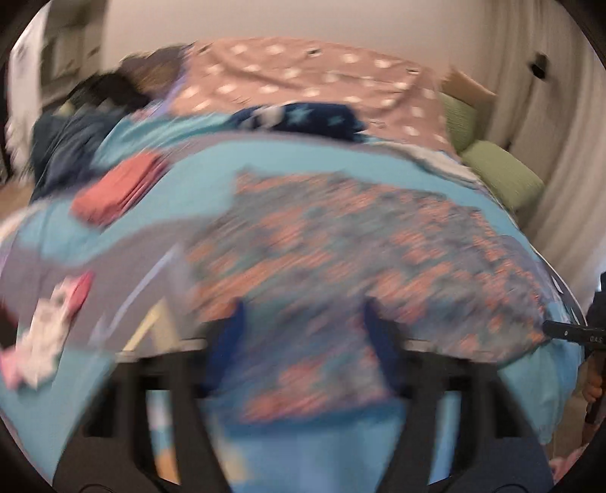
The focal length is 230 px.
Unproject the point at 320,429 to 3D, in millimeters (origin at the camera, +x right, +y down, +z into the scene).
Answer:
(10, 105, 99)

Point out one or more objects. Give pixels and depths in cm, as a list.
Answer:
- small grey-blue garment [341, 242]: 20.4 cm
- blue patterned bedcover [303, 162]: 35.5 cm

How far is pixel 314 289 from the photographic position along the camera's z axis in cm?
16.3

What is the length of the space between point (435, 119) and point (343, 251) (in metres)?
1.305

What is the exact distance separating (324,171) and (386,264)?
19.8 cm

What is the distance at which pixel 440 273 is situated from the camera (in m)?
0.189

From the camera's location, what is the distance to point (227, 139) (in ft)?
1.425

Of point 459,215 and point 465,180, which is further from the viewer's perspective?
point 465,180

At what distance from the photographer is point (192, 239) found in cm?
20.3

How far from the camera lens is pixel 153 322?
13.9 centimetres

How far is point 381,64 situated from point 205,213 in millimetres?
1337

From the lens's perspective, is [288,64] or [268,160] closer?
[268,160]

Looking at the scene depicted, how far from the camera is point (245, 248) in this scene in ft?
0.616

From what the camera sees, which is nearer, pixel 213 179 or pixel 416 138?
pixel 213 179

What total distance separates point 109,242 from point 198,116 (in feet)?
2.097

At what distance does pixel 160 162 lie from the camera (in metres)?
0.395

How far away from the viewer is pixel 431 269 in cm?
19.3

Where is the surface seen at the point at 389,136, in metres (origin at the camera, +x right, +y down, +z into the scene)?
(0.373, -0.451, 0.880)
